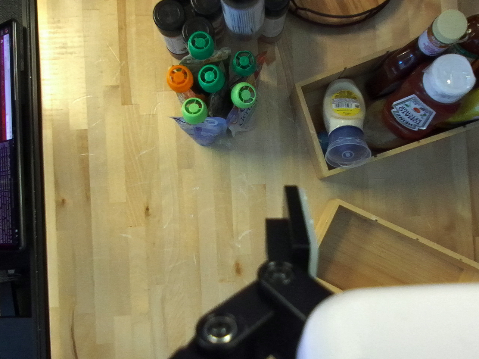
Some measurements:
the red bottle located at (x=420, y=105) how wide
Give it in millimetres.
approx. 71 mm
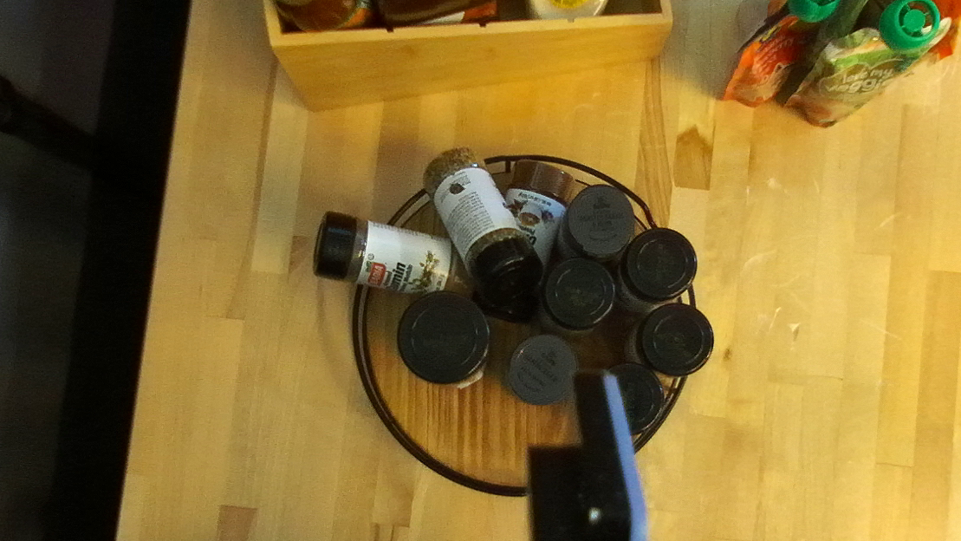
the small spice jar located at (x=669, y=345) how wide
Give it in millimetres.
approx. 46 mm
